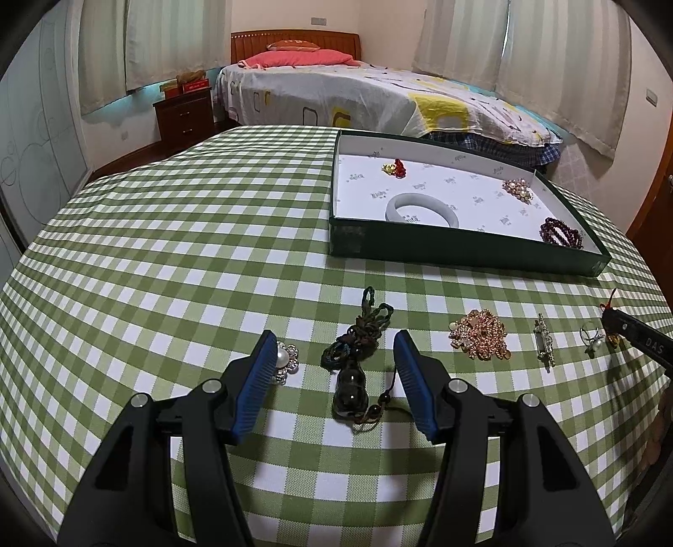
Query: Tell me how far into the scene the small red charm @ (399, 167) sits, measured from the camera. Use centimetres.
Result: 28.7
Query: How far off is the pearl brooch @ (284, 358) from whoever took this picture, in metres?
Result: 0.129
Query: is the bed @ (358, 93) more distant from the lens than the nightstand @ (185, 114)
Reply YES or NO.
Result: NO
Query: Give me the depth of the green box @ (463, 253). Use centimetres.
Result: 18.1
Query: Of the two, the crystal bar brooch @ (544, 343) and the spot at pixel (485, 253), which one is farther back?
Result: spot at pixel (485, 253)
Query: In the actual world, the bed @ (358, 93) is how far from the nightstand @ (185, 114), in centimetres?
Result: 166.3
